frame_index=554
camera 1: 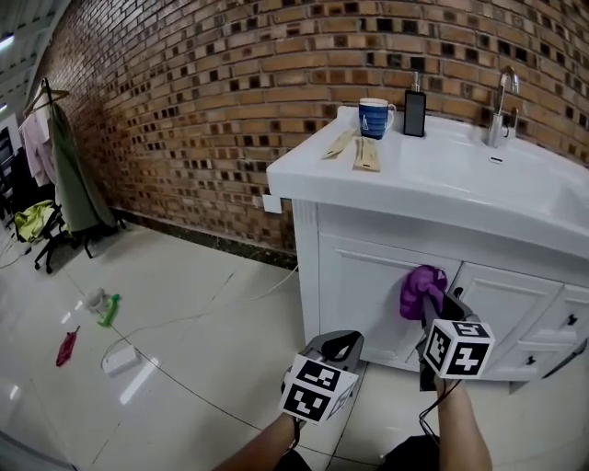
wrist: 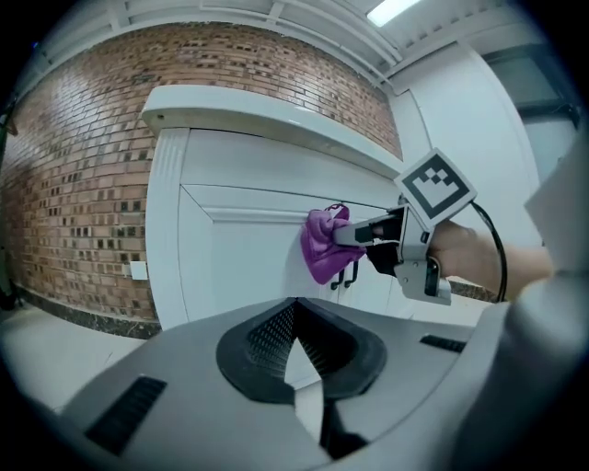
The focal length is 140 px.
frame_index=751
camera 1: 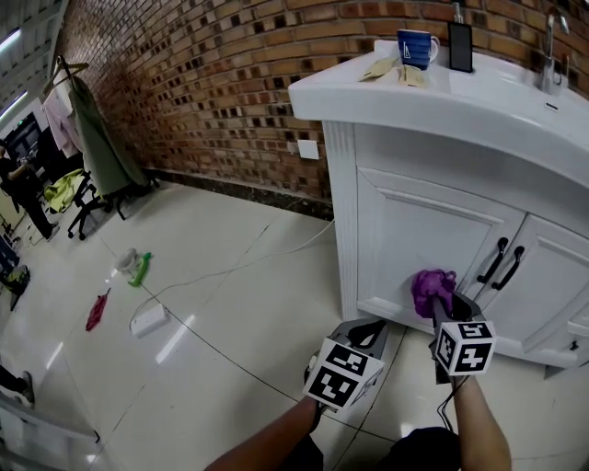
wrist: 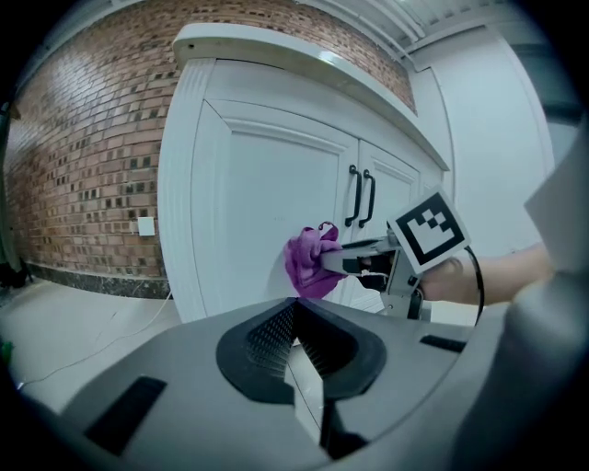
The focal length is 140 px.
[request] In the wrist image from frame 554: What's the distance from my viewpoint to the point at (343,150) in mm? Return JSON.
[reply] {"estimate_mm": 237}
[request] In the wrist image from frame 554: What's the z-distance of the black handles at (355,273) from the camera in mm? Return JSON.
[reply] {"estimate_mm": 269}
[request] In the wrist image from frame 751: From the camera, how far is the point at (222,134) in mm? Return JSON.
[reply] {"estimate_mm": 156}
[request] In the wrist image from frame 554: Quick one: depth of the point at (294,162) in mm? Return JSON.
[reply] {"estimate_mm": 225}
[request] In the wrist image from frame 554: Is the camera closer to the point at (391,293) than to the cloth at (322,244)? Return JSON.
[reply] {"estimate": false}
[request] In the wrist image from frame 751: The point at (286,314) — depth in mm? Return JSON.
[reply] {"estimate_mm": 86}
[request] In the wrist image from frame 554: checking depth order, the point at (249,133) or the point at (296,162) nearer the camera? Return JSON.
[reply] {"estimate": "point at (249,133)"}
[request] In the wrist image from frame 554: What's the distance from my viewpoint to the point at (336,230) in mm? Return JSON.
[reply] {"estimate_mm": 209}
